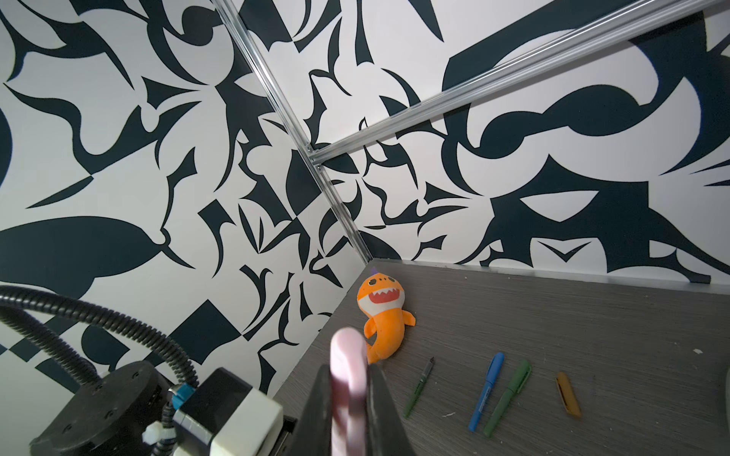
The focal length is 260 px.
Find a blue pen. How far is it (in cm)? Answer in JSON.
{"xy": [486, 390], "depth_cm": 44.1}
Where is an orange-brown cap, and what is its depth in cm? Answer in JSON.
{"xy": [568, 401], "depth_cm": 37.7}
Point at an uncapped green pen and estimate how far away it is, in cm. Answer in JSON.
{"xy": [419, 388], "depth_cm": 50.2}
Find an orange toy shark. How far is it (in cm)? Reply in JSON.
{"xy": [383, 312], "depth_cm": 62.0}
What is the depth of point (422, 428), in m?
0.46
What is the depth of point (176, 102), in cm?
61.0
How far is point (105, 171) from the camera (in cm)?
52.6
